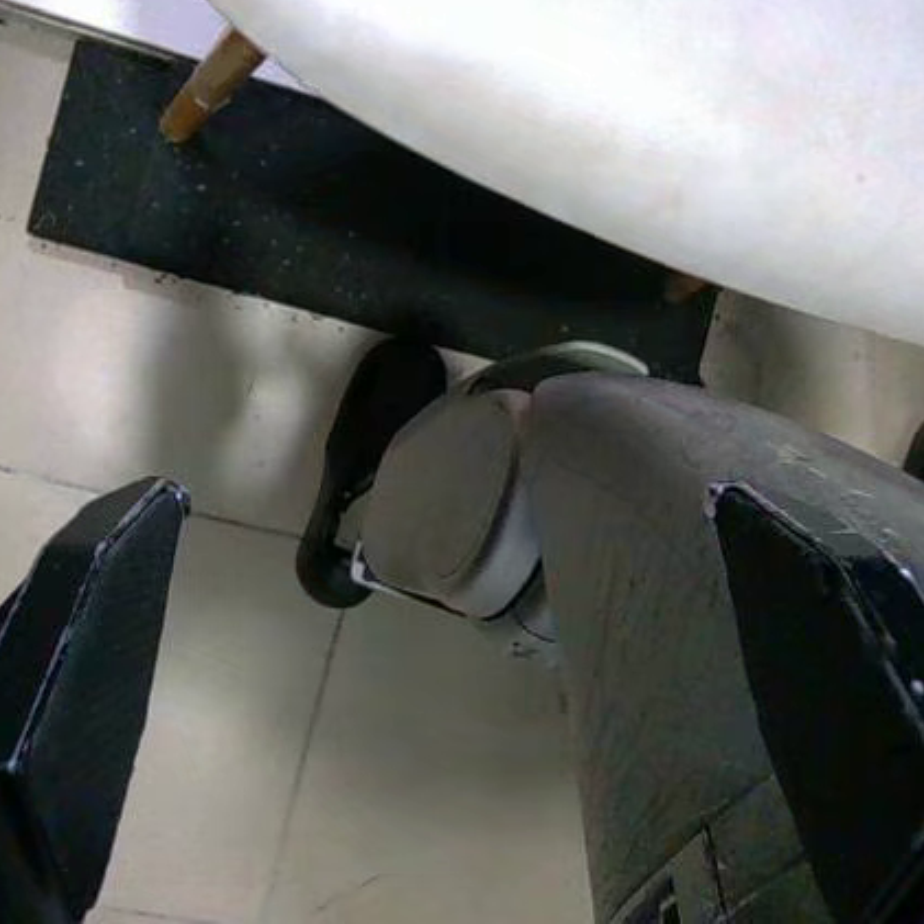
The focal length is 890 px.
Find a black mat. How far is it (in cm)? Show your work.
Location: (319, 222)
Edge pixels: (54, 132), (707, 316)
Size in the image = sqrt((707 - 54)^2 + (316 - 132)^2) = 678 px
Real size: about 47.7 cm
Distance from the camera = focal length * real size / size in the image = 890 * 47.7 / 678 = 62.6 cm
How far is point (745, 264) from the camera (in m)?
0.225
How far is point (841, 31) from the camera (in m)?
0.203
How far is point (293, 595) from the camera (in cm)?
65.0
